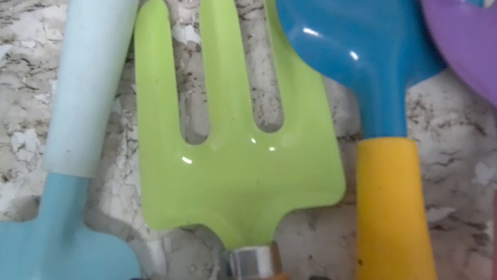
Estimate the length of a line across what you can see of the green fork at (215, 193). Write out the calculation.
Actual size ≈ 6.8 cm
Edge pixels: (142, 198), (345, 185)
Size in pixels = √((345 - 142)² + (198 - 185)²) = 203 px
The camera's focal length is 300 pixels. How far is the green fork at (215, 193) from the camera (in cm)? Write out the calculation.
Distance = focal length · actual size / size in pixels = 300 · 6.8 / 203 = 10.0 cm
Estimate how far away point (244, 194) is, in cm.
9.9
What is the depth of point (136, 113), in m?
0.120
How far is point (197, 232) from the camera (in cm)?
10.9
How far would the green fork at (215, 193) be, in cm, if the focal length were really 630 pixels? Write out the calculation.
Distance = focal length · actual size / size in pixels = 630 · 6.8 / 203 = 21.1 cm
